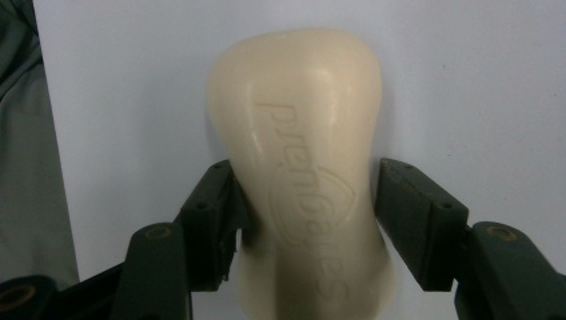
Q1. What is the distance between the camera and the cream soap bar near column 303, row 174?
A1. Approx. 8 cm

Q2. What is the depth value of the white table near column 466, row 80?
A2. Approx. 11 cm

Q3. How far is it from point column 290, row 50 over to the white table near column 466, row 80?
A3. Approx. 7 cm

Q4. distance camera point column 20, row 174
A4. Approx. 18 cm

